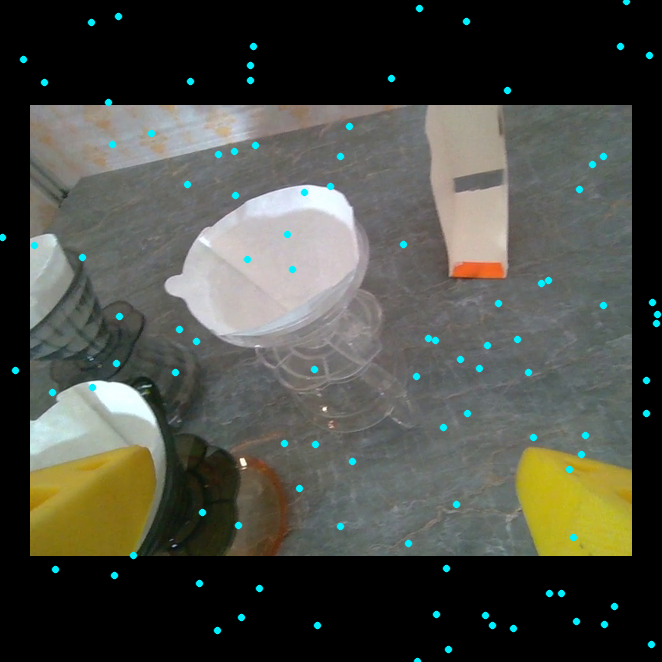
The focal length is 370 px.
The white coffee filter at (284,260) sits 245 mm from the camera.
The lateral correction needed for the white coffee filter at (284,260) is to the left.
